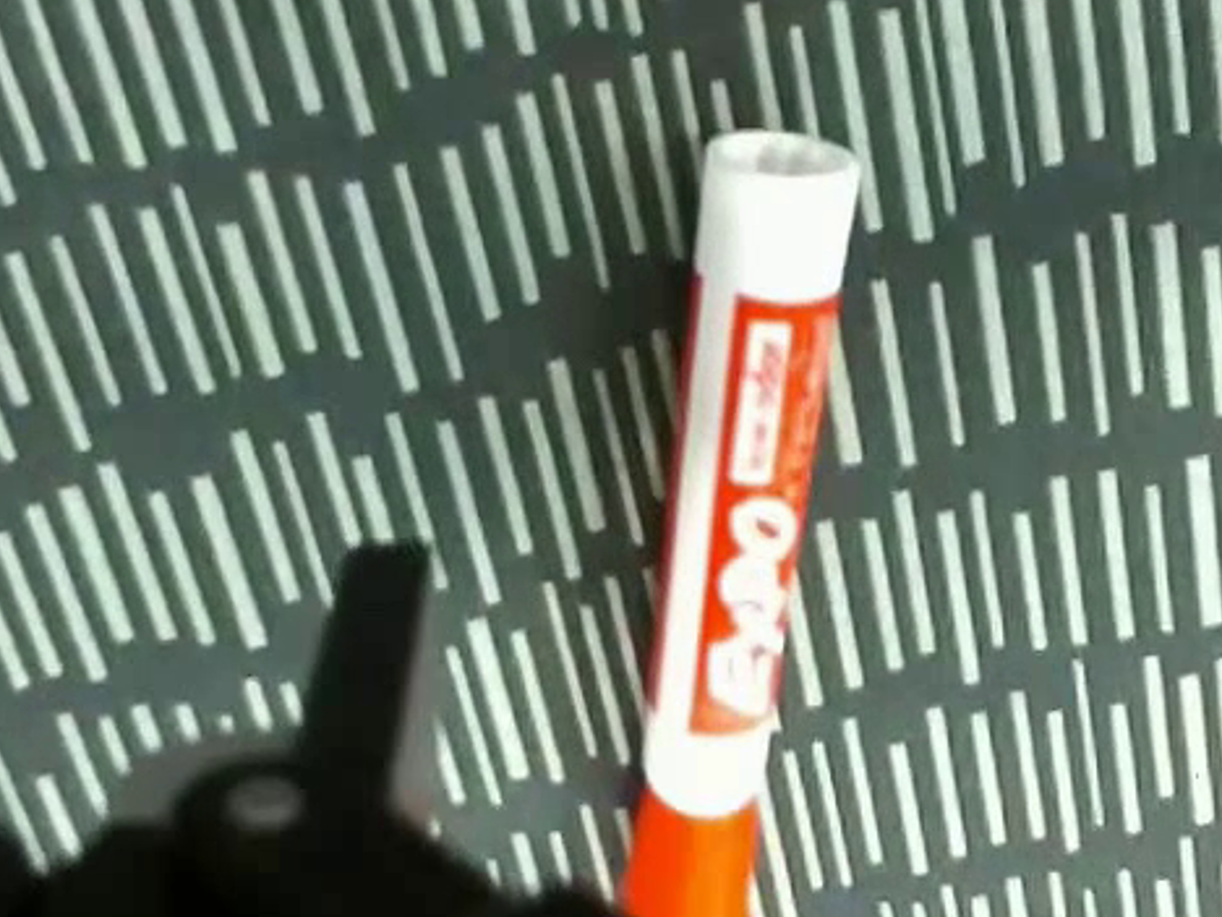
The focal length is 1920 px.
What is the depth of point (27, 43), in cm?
22.5
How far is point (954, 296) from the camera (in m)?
0.249
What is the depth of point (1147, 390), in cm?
25.8
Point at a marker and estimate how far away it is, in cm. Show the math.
Pixel: (753, 549)
Opposite edges: (667, 539), (797, 555)
Size in pixels = sqrt((797 - 667)^2 + (555 - 539)^2) = 131 px
Actual size ≈ 1.6 cm
Depth = focal length * actual size / size in pixels = 1920 * 1.6 / 131 = 23.5 cm
